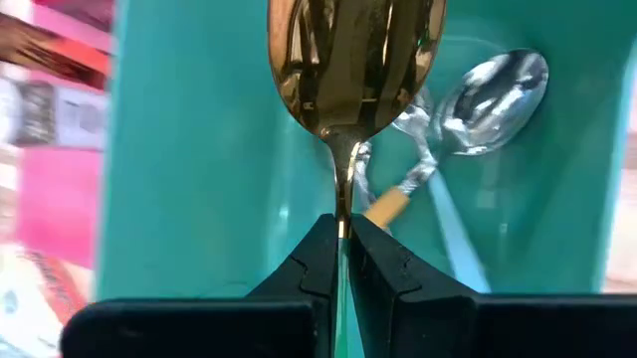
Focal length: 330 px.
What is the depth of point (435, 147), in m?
0.192
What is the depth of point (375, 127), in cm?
10.0
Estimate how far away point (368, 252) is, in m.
0.077
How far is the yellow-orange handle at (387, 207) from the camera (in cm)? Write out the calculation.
Physical span ≈ 1.4 cm
Edge pixels: (378, 199), (396, 215)
Span in the image = sqrt((396 - 378)^2 + (215 - 199)^2) = 24 px
Depth = focal length * physical span / span in the image = 330 * 1.4 / 24 = 19.2 cm
